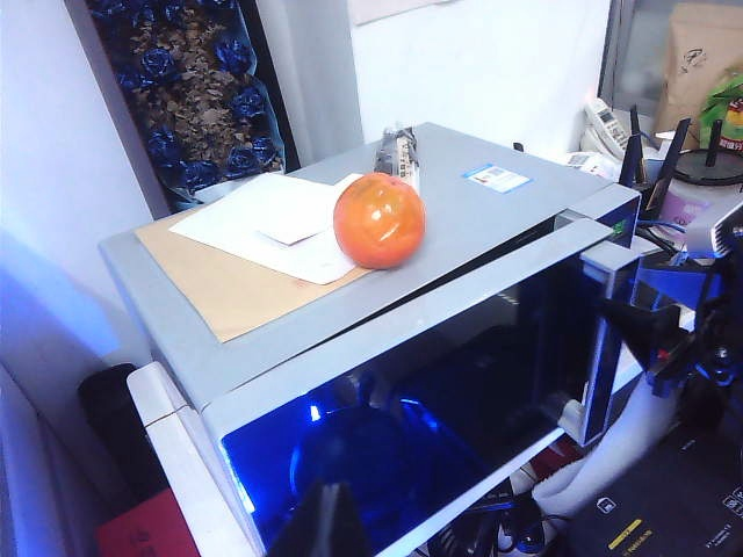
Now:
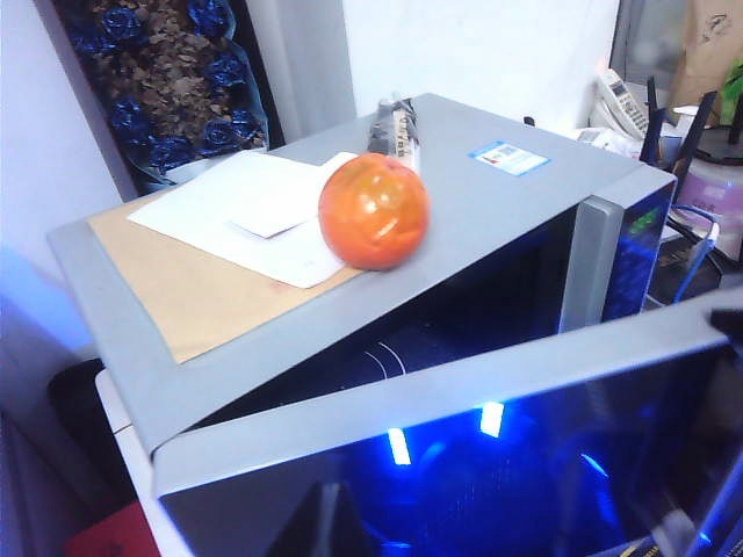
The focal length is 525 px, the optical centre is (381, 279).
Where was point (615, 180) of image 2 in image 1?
[587, 196]
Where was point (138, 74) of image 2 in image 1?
[171, 106]
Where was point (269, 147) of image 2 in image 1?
[286, 170]
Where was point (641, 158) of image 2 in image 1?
[620, 179]
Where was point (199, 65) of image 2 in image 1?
[224, 98]
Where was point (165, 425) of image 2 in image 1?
[213, 388]
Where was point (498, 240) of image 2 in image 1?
[485, 245]
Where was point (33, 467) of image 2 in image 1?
[64, 463]
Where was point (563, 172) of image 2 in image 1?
[543, 189]
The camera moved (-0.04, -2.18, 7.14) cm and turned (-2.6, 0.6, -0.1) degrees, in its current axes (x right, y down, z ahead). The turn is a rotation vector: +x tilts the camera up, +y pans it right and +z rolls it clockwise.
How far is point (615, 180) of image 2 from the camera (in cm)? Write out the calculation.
In image 1: (587, 196)
Lens distortion: small
Without the rotation = (587, 196) rotated by (2.6, -0.6, 0.1) degrees = (583, 172)
Shift in x = 583 - 615 = -32 px
Pixels from centre = 583 - 381 = 202 px
Depth = (focal length · move right - pixels from centre · move ahead) / shift = (525 · (-0.04) - 202 · 7.14) / (-32) = (-21 - 1442.28) / (-32) = -1463.28 / (-32) = 45.7 cm
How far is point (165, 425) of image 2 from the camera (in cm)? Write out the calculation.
In image 1: (213, 388)
Lens distortion: small
Without the rotation = (213, 388) rotated by (2.6, -0.6, 0.1) degrees = (208, 363)
Shift in y = 363 - 425 = -62 px
Pixels from centre = 363 - 279 = 84 px
Depth = (focal length · move down - pixels from centre · move ahead) / shift = (525 · (-2.18) - 84 · 7.14) / (-62) = (-1144.5 - 599.76) / (-62) = -1744.26 / (-62) = 28.1 cm
